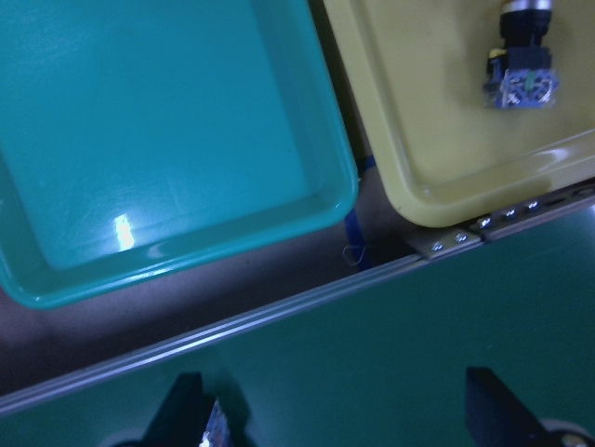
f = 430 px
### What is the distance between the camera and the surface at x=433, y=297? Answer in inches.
9.4 in.

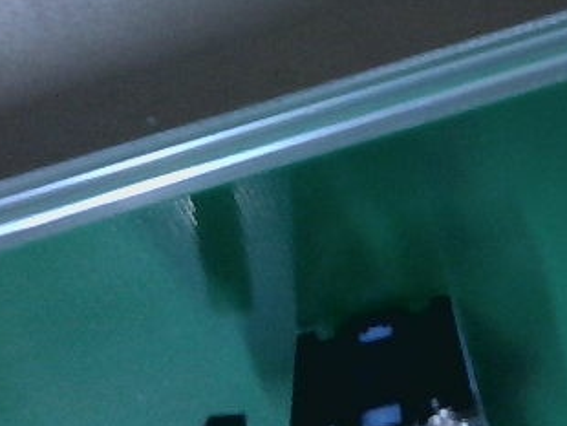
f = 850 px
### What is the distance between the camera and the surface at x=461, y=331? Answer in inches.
5.9 in.

